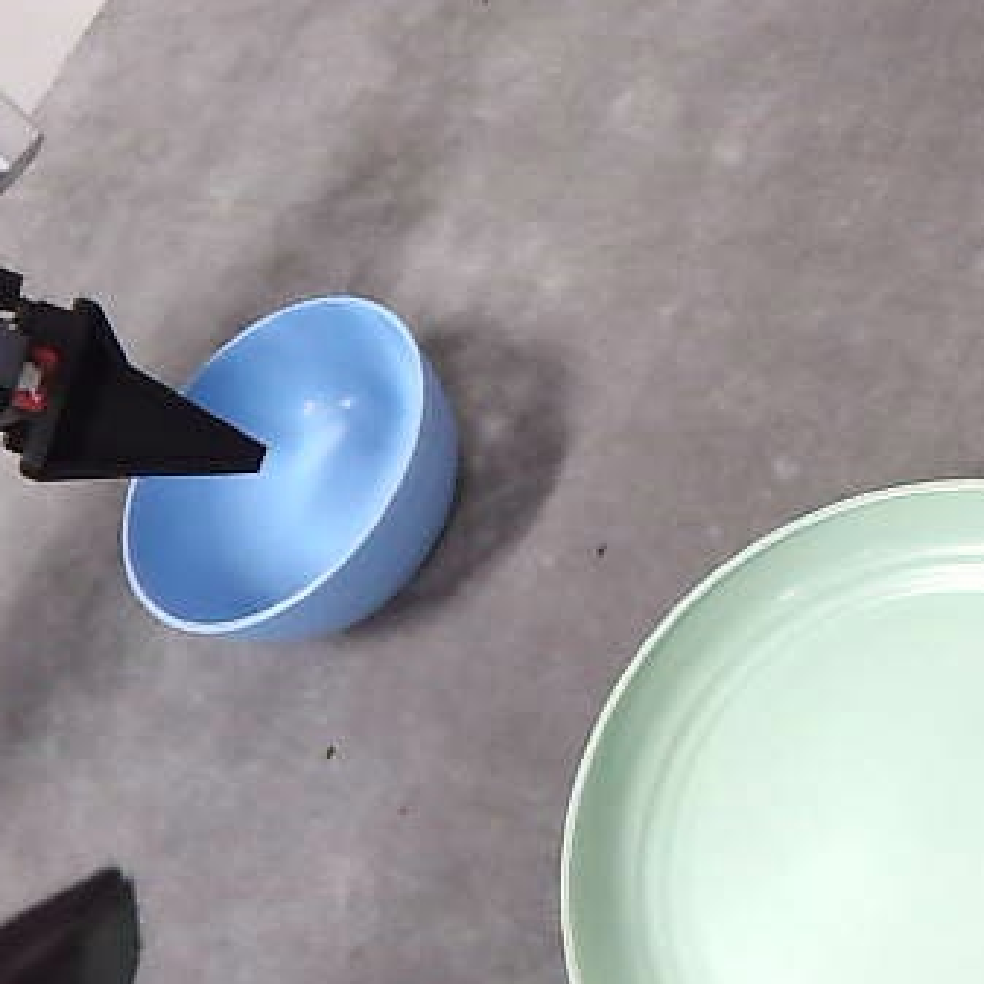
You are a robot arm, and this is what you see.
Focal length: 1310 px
Moving straight along its axis, the tool tip reaches the level of the bowl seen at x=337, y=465 after 15.6in.
The plate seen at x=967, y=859 is located 9.5in from the end effector's fingertips.
Lining my fingers up with the bowl takes a sideways move of 4.2in left.
